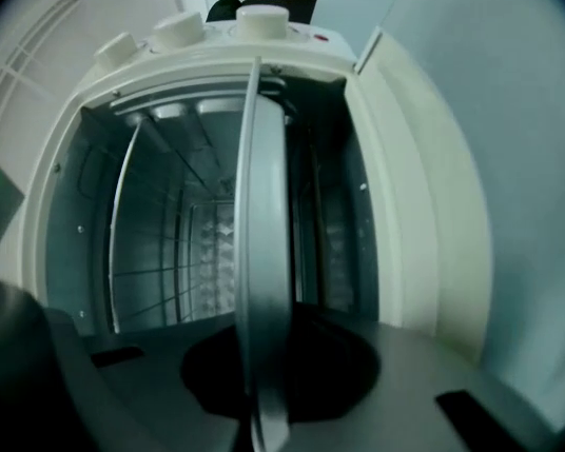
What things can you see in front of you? A small oven with knobs, a wire rack, and a flat grey tray.
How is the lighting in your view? The lighting is dim with a cool, greenish-blue tint.
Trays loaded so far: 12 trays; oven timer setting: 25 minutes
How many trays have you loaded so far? You asked about my progress, and I have loaded 12 trays so far.
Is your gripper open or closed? It looks closed on the thin, flat grey object in the middle.
Let me know the depth of the baking tray at (x=264, y=255). I need it in meters. Answer in JSON. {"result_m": 0.077}
